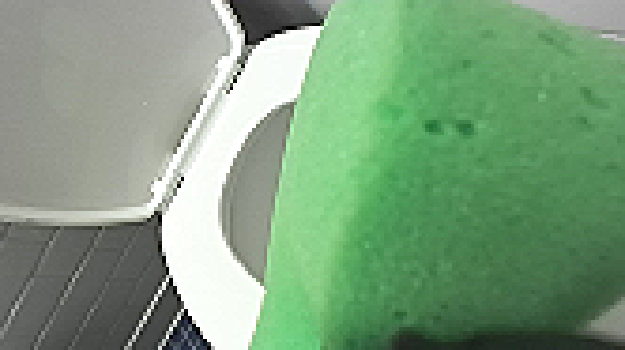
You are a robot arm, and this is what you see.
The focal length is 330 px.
Judging by eye, point (276,137) is 44.3 centimetres from the camera.
Comparing how far point (205,276) and the dark lined floor seen at (80,302) are from the camera, the farther is the dark lined floor seen at (80,302).
The depth at point (160,122) is 43.0 centimetres.
Taking depth into account, point (69,287) and the dark lined floor seen at (80,302) are 5.4 centimetres apart.
Of the two, point (69,287) and point (269,103), the farther is point (69,287).
In this image, the depth of point (201,50) is roughly 43.1 centimetres.
Point (175,325) appears at a camera distance of 95.6 centimetres.
